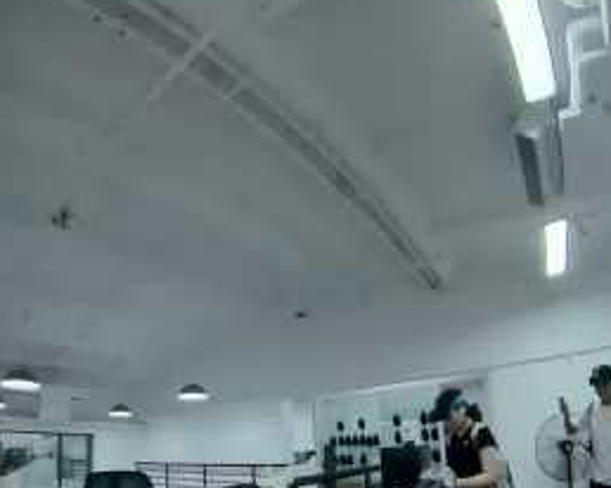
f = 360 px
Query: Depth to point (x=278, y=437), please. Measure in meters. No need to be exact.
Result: Around 5.8 meters
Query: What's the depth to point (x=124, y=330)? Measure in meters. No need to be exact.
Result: Around 5.7 meters
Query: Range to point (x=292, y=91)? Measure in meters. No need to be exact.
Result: Around 2.6 meters
